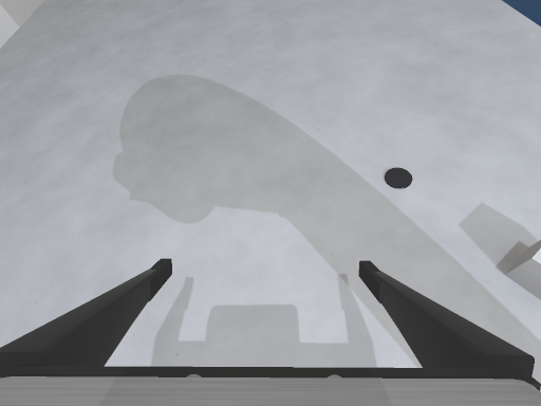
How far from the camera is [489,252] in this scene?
0.652ft

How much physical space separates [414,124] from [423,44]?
0.15 m

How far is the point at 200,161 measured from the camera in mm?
300

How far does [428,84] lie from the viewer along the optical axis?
1.015 feet

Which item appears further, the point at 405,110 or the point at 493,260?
the point at 405,110

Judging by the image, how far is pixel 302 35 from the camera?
415 mm

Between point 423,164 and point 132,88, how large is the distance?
407 mm

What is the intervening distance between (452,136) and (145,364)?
1.073 feet

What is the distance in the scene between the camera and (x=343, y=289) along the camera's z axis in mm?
201

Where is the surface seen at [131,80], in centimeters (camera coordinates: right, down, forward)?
(-21.6, -19.0, 42.3)

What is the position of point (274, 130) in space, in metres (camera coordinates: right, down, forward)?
(0.004, -0.082, 0.308)

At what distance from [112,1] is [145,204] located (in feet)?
2.15

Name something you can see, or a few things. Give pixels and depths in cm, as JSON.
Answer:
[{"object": "coin", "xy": [398, 178], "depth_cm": 24.4}]

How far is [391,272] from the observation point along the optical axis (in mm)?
202

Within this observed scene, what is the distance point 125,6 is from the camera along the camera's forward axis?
24.14 inches

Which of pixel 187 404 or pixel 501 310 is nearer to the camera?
pixel 187 404

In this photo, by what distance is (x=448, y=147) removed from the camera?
25.6 cm
